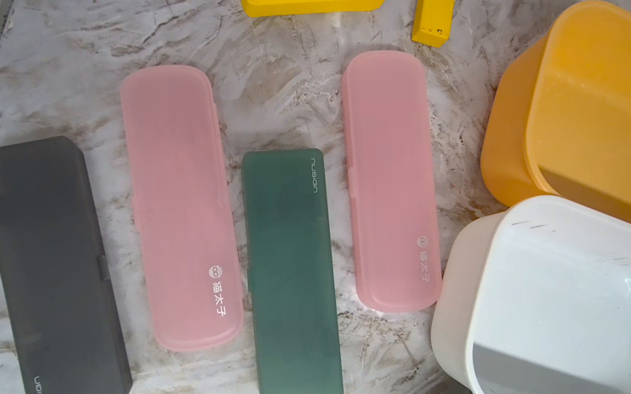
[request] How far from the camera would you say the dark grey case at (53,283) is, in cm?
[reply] In this image, the depth of the dark grey case at (53,283) is roughly 21.3 cm.
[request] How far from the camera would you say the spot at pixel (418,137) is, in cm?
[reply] In this image, the depth of the spot at pixel (418,137) is roughly 32.9 cm.
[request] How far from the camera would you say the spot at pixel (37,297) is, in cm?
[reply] In this image, the depth of the spot at pixel (37,297) is roughly 20.8 cm.
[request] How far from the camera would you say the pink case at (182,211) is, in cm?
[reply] In this image, the depth of the pink case at (182,211) is roughly 25.9 cm.
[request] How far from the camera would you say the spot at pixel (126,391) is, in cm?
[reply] In this image, the depth of the spot at pixel (126,391) is roughly 21.7 cm.
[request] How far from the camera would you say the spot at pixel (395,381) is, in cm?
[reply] In this image, the depth of the spot at pixel (395,381) is roughly 30.4 cm.
